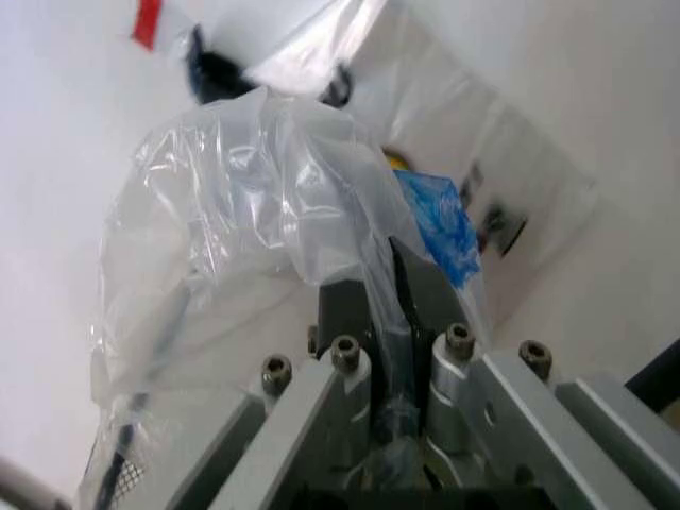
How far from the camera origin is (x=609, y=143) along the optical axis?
0.333 meters

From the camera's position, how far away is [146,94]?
387 millimetres

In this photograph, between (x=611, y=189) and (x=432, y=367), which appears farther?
(x=611, y=189)

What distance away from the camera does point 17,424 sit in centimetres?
64.4

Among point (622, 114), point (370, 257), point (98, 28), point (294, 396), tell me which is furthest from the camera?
point (98, 28)

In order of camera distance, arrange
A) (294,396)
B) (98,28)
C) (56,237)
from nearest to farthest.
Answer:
(294,396), (98,28), (56,237)

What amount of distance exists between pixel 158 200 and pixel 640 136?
0.413 metres

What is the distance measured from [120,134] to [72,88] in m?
0.063

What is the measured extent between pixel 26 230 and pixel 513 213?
631 millimetres

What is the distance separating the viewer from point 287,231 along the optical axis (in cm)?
13.0

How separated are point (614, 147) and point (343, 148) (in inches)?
13.36

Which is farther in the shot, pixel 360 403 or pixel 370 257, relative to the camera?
pixel 370 257

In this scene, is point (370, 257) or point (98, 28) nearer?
point (370, 257)

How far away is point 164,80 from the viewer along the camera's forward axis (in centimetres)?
37.9

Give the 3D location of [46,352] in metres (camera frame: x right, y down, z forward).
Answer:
(-0.482, 0.119, 0.562)

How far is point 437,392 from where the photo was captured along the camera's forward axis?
9.2 centimetres

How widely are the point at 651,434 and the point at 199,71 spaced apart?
1.258ft

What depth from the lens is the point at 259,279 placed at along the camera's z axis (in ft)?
0.478

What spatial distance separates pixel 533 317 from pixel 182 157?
404 mm

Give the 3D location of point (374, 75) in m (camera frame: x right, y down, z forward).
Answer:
(0.035, -0.128, 0.326)

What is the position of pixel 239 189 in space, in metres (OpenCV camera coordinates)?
(-0.040, -0.020, 0.141)

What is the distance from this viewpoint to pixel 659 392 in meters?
0.408

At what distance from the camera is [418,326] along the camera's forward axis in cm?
9.8
